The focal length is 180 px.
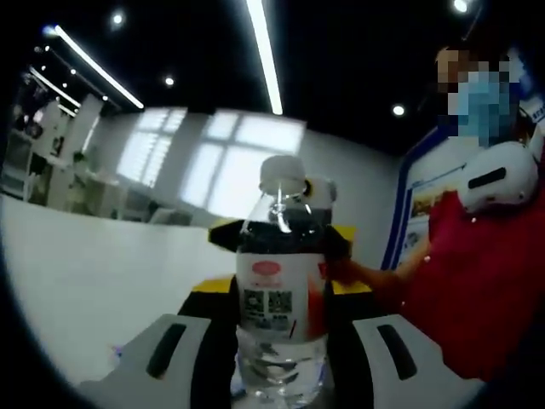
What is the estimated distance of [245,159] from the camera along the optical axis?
2.696 metres

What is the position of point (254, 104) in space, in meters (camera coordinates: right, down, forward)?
(-0.446, -1.688, 2.861)

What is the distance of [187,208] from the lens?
2.631 m

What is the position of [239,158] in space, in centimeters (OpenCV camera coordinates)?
(-61.5, -65.1, 270.8)

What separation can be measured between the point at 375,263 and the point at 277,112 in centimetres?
269.0

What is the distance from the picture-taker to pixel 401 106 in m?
1.667

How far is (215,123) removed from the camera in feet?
9.350

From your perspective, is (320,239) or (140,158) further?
(140,158)

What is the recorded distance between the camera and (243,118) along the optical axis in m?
2.825

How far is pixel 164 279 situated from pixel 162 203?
240.5cm

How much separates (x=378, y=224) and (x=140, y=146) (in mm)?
4765

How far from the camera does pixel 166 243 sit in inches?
37.01

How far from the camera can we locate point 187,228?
1620 millimetres

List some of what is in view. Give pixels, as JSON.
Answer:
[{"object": "white table", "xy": [85, 273]}, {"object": "clear plastic water bottle", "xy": [281, 290]}]

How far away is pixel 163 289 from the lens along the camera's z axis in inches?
18.07

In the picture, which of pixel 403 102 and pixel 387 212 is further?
pixel 387 212

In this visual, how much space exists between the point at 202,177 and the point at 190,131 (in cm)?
99.7

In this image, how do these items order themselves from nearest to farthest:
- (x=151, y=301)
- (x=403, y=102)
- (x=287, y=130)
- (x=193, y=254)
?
(x=151, y=301) → (x=193, y=254) → (x=403, y=102) → (x=287, y=130)
